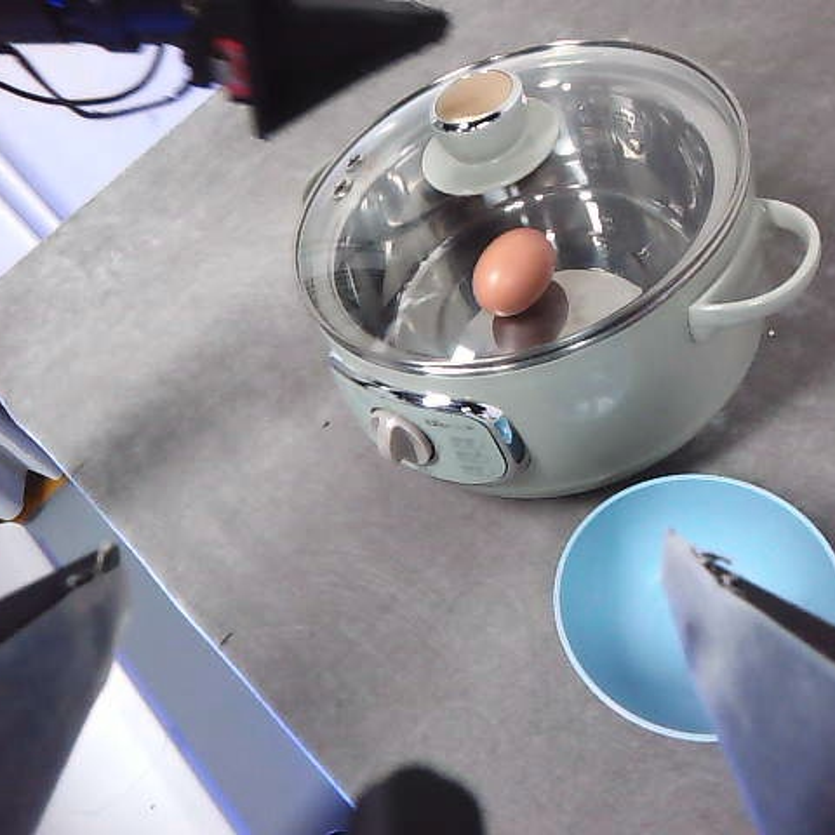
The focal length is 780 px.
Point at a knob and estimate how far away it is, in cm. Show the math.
Location: (399, 439)
Edges: (370, 425), (433, 457)
Size in the image = √((433 - 370)² + (457 - 425)²) = 71 px
True size ≈ 3.8 cm
Depth = focal length · true size / size in the image = 780 · 3.8 / 71 = 41.7 cm
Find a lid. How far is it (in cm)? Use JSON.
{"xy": [635, 187], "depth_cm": 46.2}
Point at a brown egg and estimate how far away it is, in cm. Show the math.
Location: (515, 265)
Edges: (480, 304), (546, 239)
Size in the image = √((546 - 480)² + (304 - 239)²) = 93 px
True size ≈ 5.3 cm
Depth = focal length · true size / size in the image = 780 · 5.3 / 93 = 44.5 cm
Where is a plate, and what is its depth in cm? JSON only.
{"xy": [616, 625], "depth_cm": 38.0}
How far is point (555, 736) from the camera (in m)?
0.381
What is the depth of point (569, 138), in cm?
46.6
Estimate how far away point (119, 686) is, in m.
0.499
